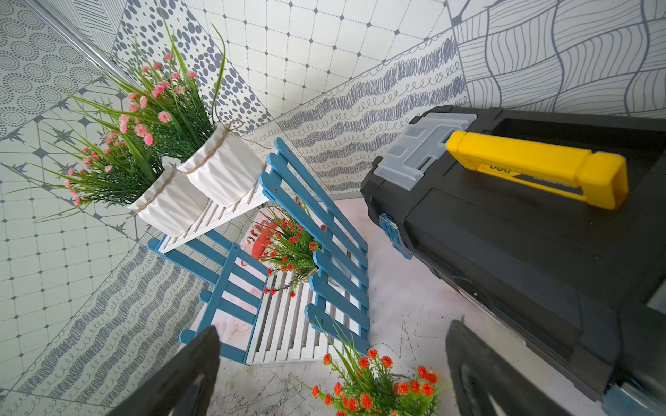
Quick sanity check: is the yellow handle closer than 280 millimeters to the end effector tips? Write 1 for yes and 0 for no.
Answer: 1
